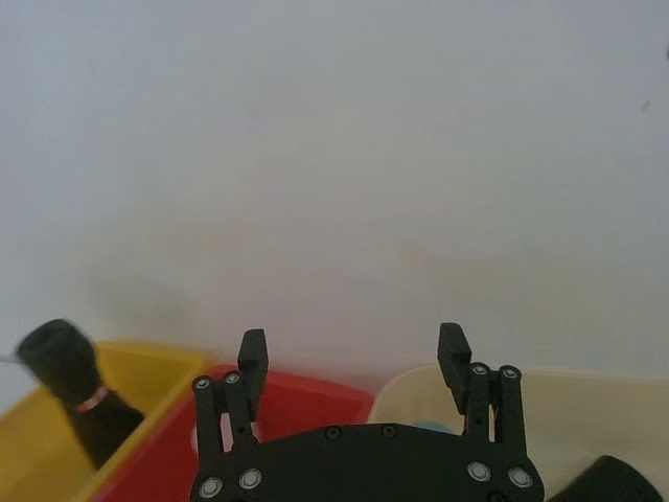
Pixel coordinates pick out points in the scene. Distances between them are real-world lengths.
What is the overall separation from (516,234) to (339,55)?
16.7cm

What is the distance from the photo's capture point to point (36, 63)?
35.3 cm

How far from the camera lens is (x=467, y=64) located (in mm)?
234

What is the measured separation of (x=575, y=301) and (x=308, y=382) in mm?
234

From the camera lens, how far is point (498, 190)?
27.0 centimetres

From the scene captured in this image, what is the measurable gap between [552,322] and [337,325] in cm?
17.9

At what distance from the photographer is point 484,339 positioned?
1.091ft

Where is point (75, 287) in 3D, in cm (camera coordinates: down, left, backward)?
(4.3, 31.5, -49.3)

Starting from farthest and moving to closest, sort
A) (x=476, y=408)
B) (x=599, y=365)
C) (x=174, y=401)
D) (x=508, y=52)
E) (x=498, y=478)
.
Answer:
(x=174, y=401), (x=599, y=365), (x=508, y=52), (x=476, y=408), (x=498, y=478)

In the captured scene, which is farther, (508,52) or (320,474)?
(508,52)

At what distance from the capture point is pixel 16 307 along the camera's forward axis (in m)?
0.56

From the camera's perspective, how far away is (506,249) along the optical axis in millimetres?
288

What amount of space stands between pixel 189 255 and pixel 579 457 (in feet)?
1.28

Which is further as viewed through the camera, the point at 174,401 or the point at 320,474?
the point at 174,401

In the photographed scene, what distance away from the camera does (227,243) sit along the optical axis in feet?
1.24

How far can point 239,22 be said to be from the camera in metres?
0.27

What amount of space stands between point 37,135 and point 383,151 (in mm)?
344

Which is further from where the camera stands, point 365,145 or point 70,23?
point 70,23

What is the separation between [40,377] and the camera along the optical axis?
34.7cm

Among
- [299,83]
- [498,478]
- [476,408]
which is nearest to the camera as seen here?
[498,478]

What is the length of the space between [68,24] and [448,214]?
1.090 feet

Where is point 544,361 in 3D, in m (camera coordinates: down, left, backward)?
(0.087, -0.165, -0.324)

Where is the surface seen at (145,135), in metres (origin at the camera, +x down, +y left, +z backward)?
(-0.099, 0.163, -0.349)
